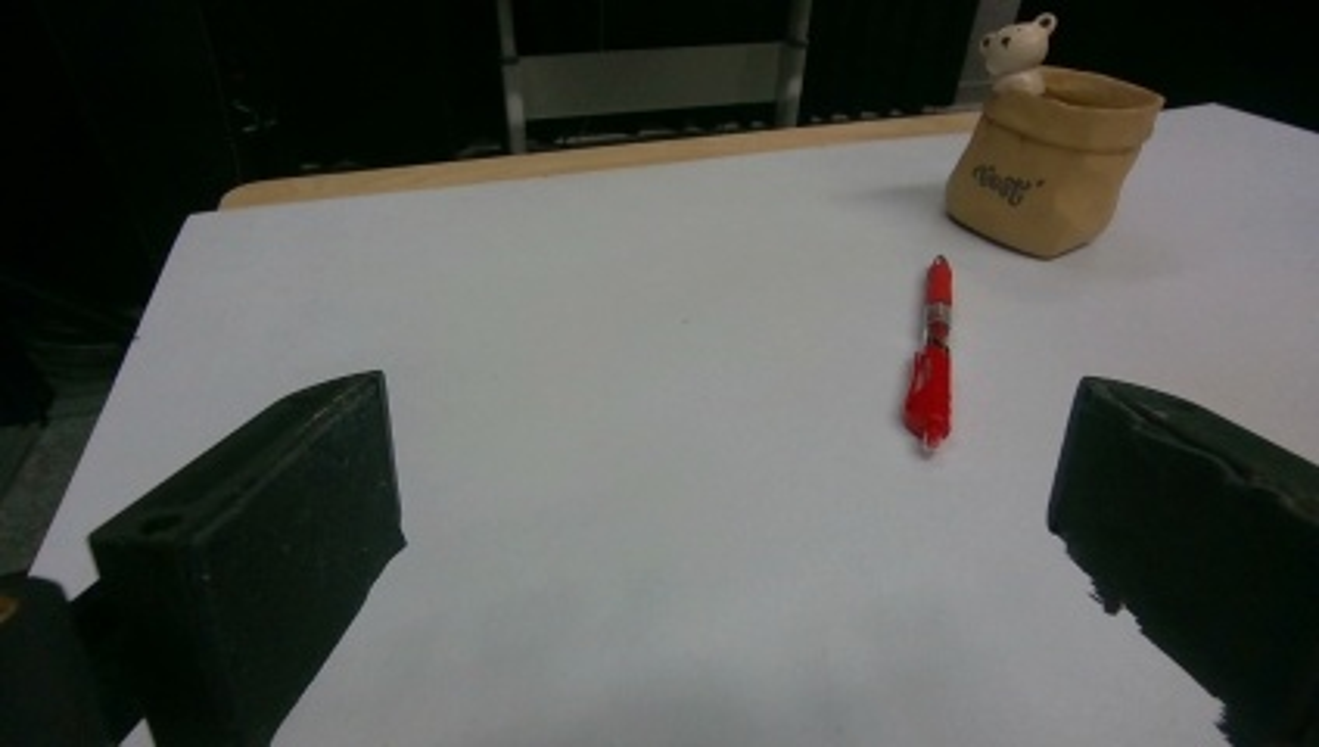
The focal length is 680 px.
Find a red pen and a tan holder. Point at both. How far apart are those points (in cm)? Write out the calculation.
Red pen: pixel (931, 350), depth ≈ 27.1 cm
Tan holder: pixel (1053, 163), depth ≈ 33.2 cm
Gap in the image plane ≈ 12.8 cm
Depth gap = 33.2 - 27.1 = 6.1 cm
Straight-line distance = √(gap in the image plane² + depth gap²) = √(12.8² + 6.1²) = 14.2 cm
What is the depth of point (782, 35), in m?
1.877
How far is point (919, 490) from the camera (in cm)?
22.3
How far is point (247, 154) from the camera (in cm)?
136.0
